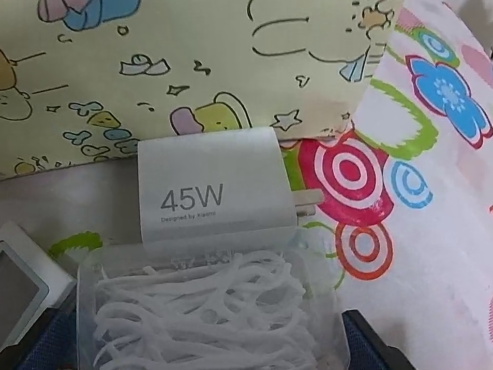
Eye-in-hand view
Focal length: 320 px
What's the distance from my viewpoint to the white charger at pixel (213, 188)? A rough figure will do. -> I'd say 11 cm.
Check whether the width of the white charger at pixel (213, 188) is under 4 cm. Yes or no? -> No.
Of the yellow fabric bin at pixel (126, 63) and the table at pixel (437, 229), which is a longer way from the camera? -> The farther one is the table.
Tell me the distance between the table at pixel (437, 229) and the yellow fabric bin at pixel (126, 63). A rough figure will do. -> My estimate is 16 cm.
